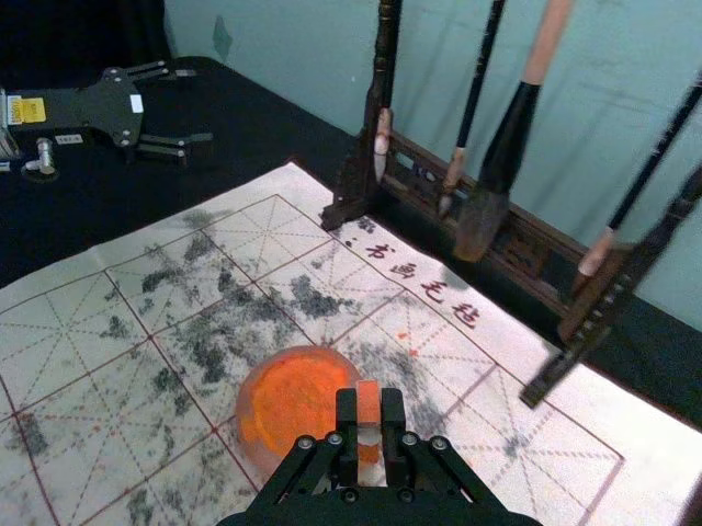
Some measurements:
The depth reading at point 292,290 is 388mm.
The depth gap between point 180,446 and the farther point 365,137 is 115mm.
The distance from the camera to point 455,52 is 432mm.
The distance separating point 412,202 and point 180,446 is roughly 270mm.
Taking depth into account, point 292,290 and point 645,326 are 309mm apart.
